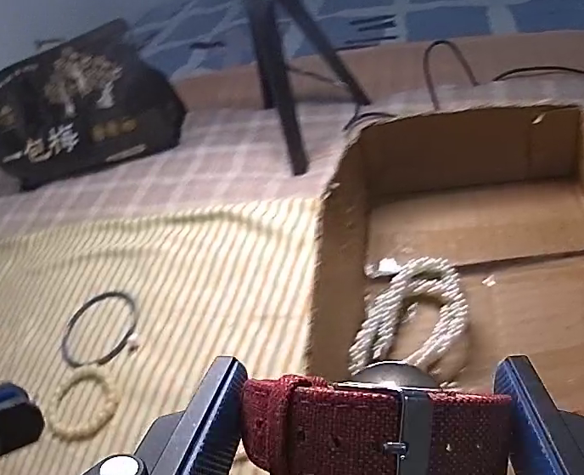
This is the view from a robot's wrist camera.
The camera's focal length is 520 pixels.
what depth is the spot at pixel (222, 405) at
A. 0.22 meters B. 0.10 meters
B. 0.10 meters
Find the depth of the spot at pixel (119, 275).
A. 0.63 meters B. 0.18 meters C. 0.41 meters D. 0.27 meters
C. 0.41 meters
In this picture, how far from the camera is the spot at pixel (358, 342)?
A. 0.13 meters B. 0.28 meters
B. 0.28 meters
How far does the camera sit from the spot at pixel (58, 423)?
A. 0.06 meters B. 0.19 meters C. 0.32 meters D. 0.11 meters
C. 0.32 meters
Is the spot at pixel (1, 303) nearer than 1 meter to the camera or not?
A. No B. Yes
B. Yes
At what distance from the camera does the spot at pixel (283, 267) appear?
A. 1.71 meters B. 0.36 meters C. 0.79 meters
B. 0.36 meters
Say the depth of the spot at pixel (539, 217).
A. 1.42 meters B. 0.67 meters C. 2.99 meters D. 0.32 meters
D. 0.32 meters
